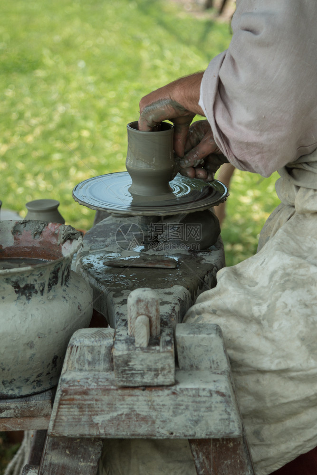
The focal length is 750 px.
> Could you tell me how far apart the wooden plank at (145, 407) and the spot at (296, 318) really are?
25.4 cm.
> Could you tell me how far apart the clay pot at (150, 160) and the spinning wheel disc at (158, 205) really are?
8.5 cm.
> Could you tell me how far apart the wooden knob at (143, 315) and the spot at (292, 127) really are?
35.8 cm.
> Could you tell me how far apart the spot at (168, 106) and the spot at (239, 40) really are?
22.1 cm.
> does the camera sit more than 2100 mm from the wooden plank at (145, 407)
No.
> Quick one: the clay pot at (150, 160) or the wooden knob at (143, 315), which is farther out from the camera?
The clay pot.
